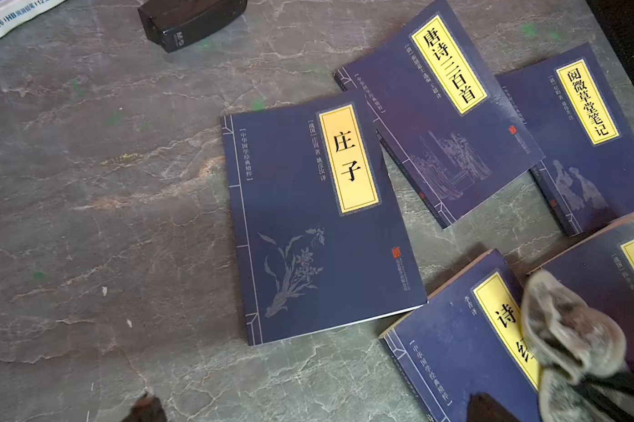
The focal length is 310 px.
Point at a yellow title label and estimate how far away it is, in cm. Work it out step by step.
Position in the image: (434, 40)
Edges: (424, 25), (474, 106)
Size in pixels = √((474 − 424)² + (106 − 25)²) = 95 px
Real size ≈ 9.3 cm
Depth = focal length × real size ÷ size in pixels = 310 × 9.3 ÷ 95 = 30.3 cm
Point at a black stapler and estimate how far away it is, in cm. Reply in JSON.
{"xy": [182, 17], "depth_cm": 28.1}
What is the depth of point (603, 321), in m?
0.215
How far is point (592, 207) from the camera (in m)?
0.314
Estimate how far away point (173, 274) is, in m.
0.232
